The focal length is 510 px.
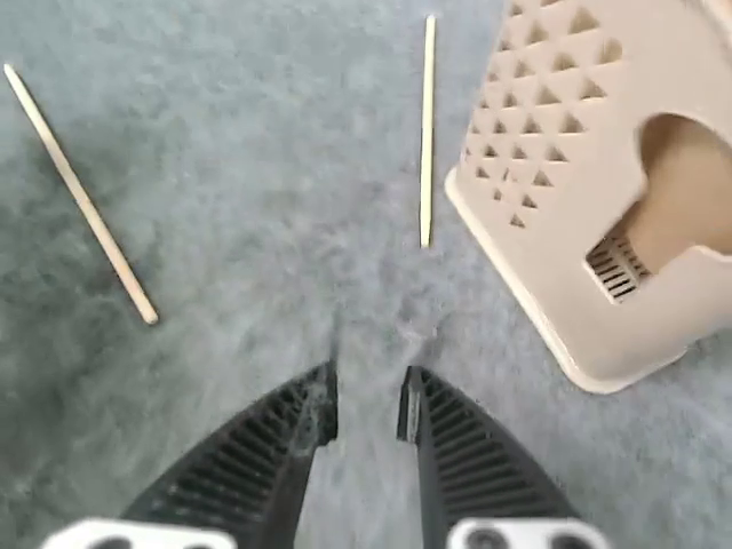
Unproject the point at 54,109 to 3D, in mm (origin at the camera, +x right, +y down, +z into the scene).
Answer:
(-169, -87, 271)

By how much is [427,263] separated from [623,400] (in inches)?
4.40

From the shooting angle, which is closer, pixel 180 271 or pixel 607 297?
pixel 607 297

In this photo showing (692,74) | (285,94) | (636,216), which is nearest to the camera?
(692,74)

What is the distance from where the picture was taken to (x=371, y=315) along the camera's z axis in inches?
9.58

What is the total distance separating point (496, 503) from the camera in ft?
0.277

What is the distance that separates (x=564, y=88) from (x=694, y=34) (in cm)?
5.1

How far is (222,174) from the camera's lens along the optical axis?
26.6cm

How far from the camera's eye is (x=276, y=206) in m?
0.262

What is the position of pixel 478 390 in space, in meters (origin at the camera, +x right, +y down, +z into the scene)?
(0.046, 0.052, 0.235)

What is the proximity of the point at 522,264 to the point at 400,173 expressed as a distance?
82 mm

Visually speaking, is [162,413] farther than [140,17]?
No

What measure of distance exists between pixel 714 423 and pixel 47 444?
0.291 metres

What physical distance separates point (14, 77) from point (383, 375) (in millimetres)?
253

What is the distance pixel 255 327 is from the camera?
235mm

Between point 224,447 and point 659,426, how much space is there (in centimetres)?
21.8

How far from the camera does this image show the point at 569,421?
0.768 feet

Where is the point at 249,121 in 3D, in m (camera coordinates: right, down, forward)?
(-0.070, -0.084, 0.283)

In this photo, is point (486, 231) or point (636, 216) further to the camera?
point (486, 231)

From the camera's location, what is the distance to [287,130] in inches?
11.16

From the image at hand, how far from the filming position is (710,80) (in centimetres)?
14.1

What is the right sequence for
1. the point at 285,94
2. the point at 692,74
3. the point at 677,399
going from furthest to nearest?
the point at 285,94
the point at 677,399
the point at 692,74

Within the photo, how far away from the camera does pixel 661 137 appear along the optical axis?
0.542ft
